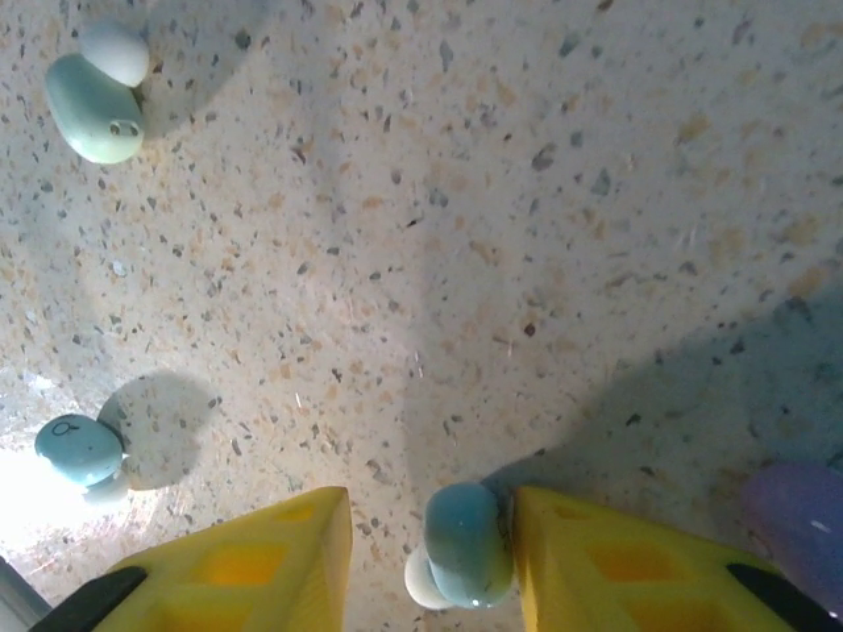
the blue bud at [79, 450] side-to-side offset from the jaws: left: 0.087 metres
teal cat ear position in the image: not in the image
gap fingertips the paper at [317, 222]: not in frame
